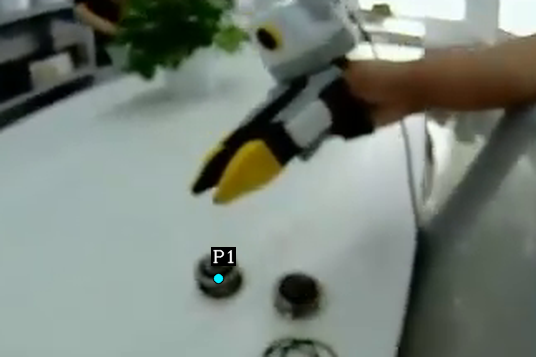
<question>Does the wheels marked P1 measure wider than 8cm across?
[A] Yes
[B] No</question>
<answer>B</answer>
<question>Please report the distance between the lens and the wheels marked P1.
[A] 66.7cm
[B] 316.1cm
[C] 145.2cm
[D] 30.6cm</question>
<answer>D</answer>
